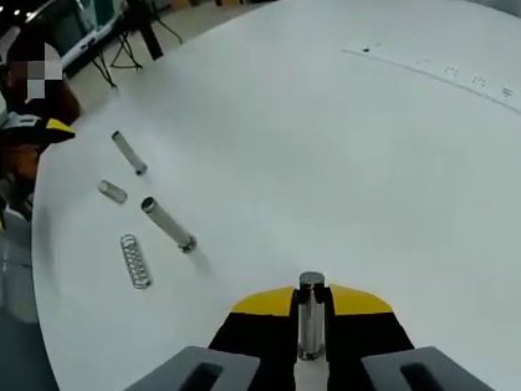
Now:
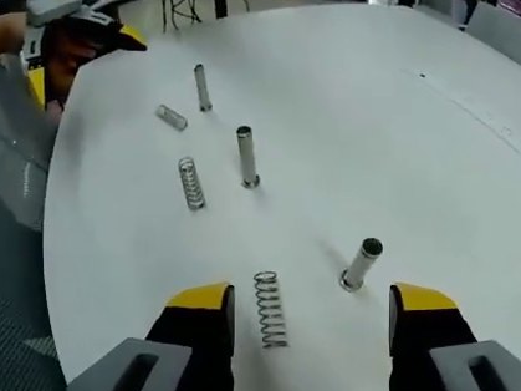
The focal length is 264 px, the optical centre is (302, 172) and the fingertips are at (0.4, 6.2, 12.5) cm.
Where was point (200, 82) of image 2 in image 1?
[125, 148]
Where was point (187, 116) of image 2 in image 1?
[124, 187]
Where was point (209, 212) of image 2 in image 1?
[155, 287]
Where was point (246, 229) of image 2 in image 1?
[191, 298]
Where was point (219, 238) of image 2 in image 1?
[166, 310]
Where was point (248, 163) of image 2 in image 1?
[173, 230]
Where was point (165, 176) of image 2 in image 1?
[115, 258]
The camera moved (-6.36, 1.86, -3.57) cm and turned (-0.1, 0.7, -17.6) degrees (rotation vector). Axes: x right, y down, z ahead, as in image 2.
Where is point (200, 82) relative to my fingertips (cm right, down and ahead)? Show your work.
In image 1: (125, 148)
Lens distortion: too large to triangulate
Depth by eye ≈ 27.2 cm
Right of the camera ≈ -11.6 cm
Down from the camera ≈ -10.2 cm
Offset = (right, down, depth) - fingertips = (-11.6, -10.2, 27.2) - (0.4, 6.2, 12.5) = (-12.0, -16.4, 14.7) cm
Between the fingers? no
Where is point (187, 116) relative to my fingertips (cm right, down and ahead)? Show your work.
In image 1: (124, 187)
Lens distortion: too large to triangulate
Depth by eye ≈ 29.4 cm
Right of the camera ≈ -14.1 cm
Down from the camera ≈ -6.9 cm
Offset = (right, down, depth) - fingertips = (-14.1, -6.9, 29.4) - (0.4, 6.2, 12.5) = (-14.5, -13.1, 16.9) cm
Between the fingers? no
